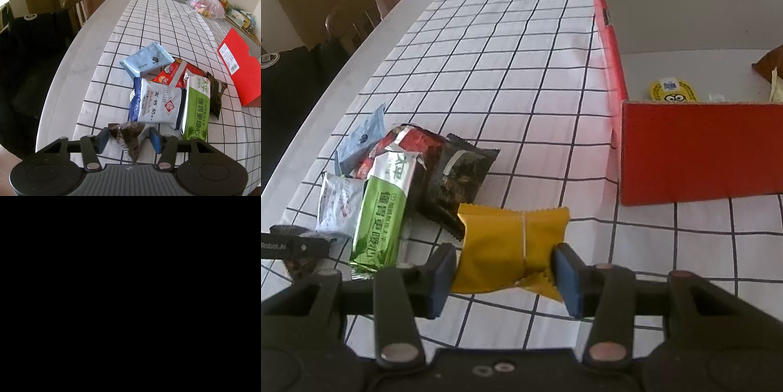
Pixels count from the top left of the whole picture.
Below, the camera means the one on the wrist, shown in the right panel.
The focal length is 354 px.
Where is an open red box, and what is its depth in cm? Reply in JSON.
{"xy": [750, 155], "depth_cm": 19.1}
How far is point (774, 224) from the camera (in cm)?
21.3
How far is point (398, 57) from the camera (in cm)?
49.9
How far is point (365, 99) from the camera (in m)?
0.450
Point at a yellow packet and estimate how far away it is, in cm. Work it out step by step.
Pixel: (508, 249)
Edges: (509, 287), (513, 210)
Span in the image = √((513 - 509)² + (287 - 210)²) = 77 px
True span ≈ 2.9 cm
Depth = focal length × true span / span in the image = 354 × 2.9 / 77 = 13.3 cm
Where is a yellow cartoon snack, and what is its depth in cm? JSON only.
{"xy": [671, 90], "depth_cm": 30.8}
